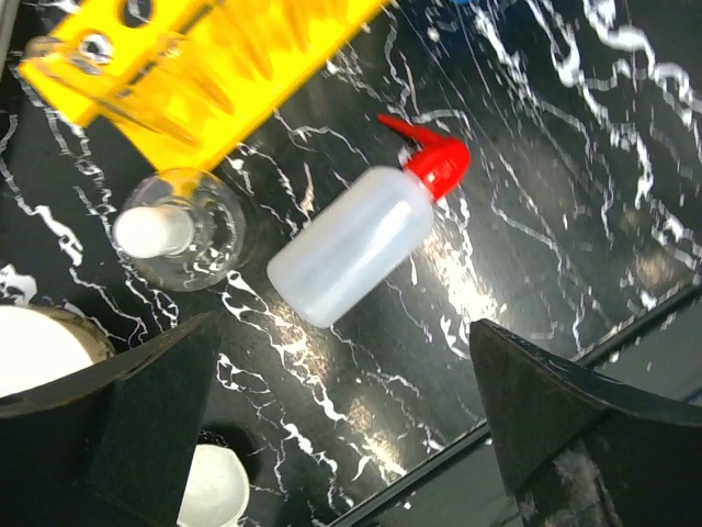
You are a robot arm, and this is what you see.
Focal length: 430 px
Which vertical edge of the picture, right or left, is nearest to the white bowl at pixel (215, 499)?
left
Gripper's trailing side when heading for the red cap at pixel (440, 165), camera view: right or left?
left
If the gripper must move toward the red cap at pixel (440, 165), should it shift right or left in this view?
right
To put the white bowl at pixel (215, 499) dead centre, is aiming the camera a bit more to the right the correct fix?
no
